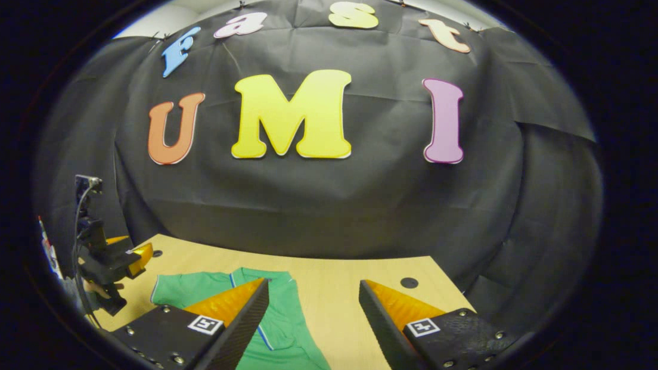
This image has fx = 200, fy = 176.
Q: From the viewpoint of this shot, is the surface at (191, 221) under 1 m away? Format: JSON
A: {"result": true}
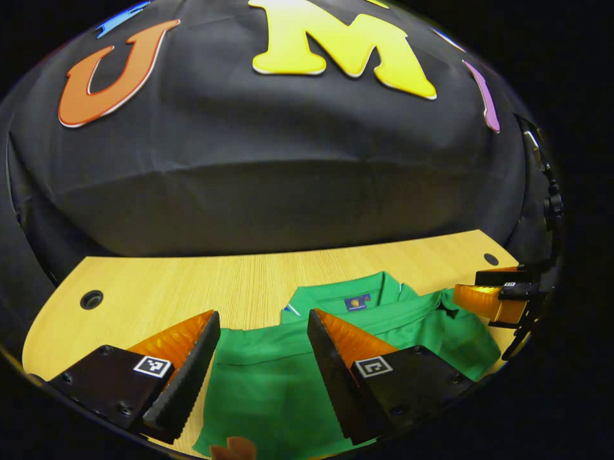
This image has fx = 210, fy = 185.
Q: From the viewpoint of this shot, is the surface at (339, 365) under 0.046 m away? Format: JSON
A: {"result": false}
